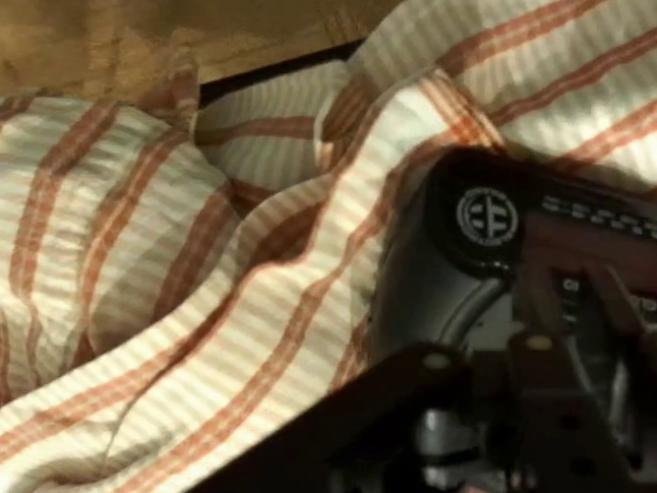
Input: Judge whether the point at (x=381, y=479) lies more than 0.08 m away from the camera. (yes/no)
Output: Yes.
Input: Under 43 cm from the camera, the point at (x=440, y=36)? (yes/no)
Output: Yes.
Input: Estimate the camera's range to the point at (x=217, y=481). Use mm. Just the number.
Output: 95
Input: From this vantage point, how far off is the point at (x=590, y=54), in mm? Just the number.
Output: 235
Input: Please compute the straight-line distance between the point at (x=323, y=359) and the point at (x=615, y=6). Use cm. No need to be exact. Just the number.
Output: 16
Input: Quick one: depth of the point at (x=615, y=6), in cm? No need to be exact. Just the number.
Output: 24
